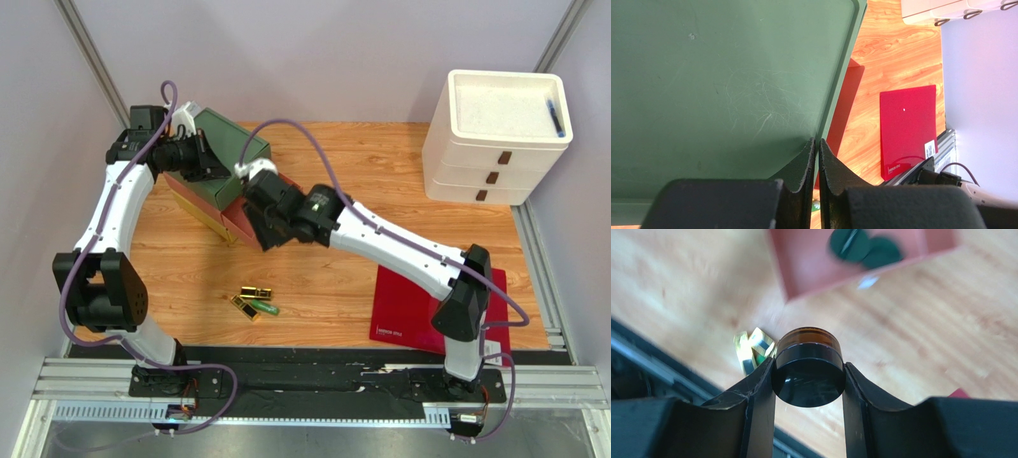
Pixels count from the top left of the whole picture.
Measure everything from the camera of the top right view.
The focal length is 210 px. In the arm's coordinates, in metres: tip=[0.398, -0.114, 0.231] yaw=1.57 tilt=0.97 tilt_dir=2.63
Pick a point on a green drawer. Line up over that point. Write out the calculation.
Green drawer: pixel (721, 85)
Where the gripper would land: (810, 141)
Error right in the image ≈ -0.061 m
Error up in the image ≈ 0.038 m
Image right, in the arm's axes = (cos(yaw), sin(yaw)) = (cos(1.57), sin(1.57)) = (0.001, 1.000)
Image up, in the arm's axes = (-sin(yaw), cos(yaw)) = (-1.000, 0.001)
Move = error right × image right + error up × image up = -0.061 × (0.001, 1.000) + 0.038 × (-1.000, 0.001) = (-0.038, -0.061) m
Target = tip + move = (0.398, -0.114) + (-0.038, -0.061) = (0.360, -0.175) m
Distance to move = √((-0.038)² + (-0.061)²) = 0.072 m
Lined up to begin with (within 0.02 m)? 0.072 ≥ 0.02, so no
